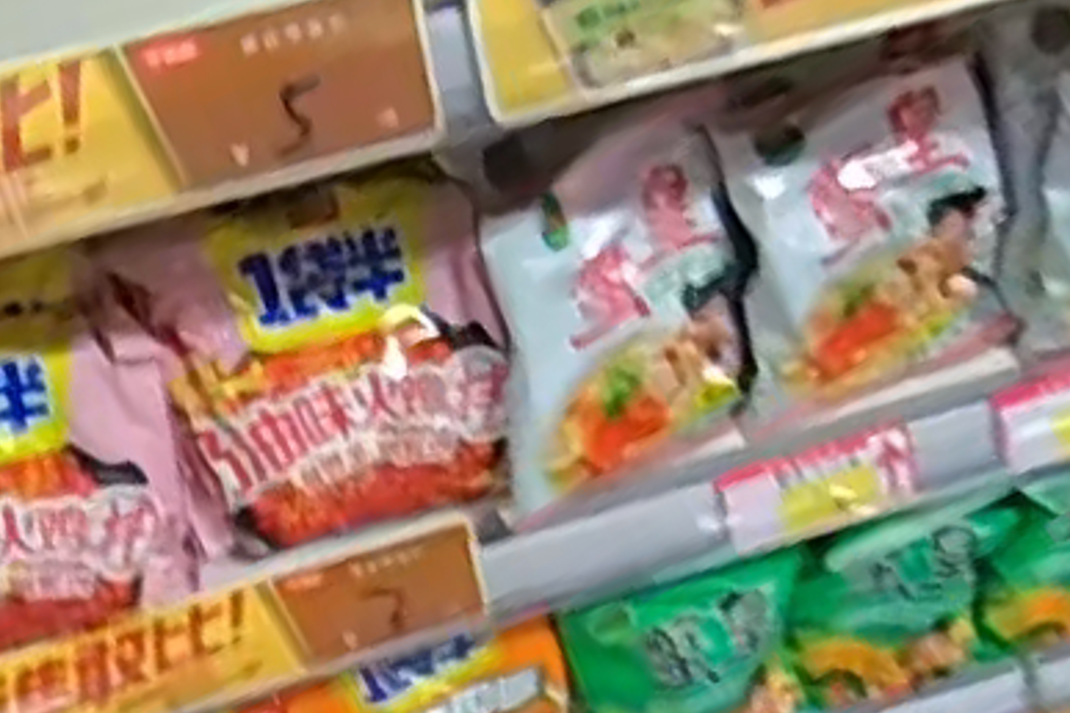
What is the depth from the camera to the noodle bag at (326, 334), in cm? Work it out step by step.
Opposite edges: (170, 400), (498, 316)
Actual span across the line of sight: about 13.8 cm
Span in pixels = sqrt((498 - 170)^2 + (400 - 316)^2) = 339 px
Focal length: about 1540 px
Depth = focal length * actual span / span in pixels = 1540 * 13.8 / 339 = 62.7 cm
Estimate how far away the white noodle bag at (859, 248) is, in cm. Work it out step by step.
Opposite edges: (828, 88), (893, 399)
Actual span across the line of sight: about 13.8 cm
Span in pixels = sqrt((893 - 828)^2 + (399 - 88)^2) = 318 px
Depth = focal length * actual span / span in pixels = 1540 * 13.8 / 318 = 66.8 cm
